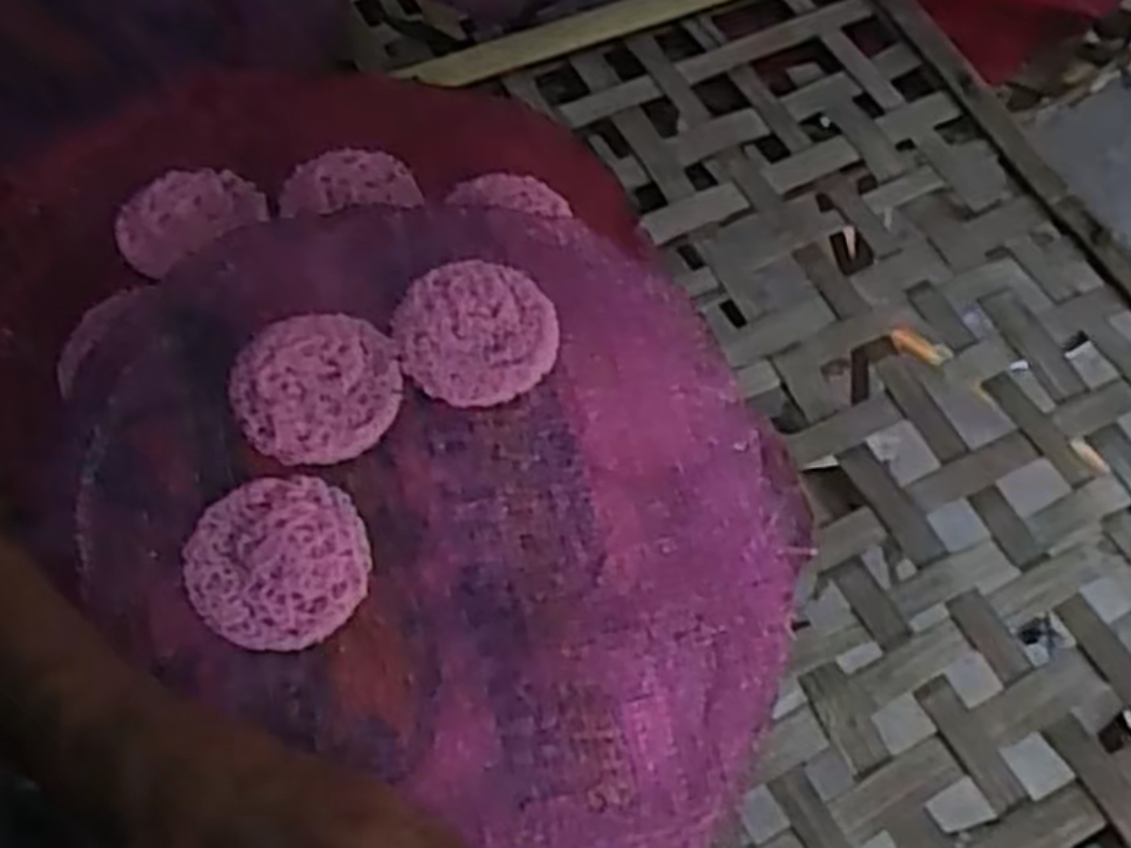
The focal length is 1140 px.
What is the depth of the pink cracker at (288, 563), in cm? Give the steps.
Opposite edges: (182, 563), (372, 563)
Actual size: about 8.6 cm
Size in the image = 372 - 182 = 190 px
Distance from the camera = focal length * actual size / size in the image = 1140 * 8.6 / 190 = 51.6 cm
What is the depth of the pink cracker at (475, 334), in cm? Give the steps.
Opposite edges: (392, 334), (560, 334)
Actual size: about 8.3 cm
Size in the image = 560 - 392 = 168 px
Distance from the camera = focal length * actual size / size in the image = 1140 * 8.3 / 168 = 56.3 cm
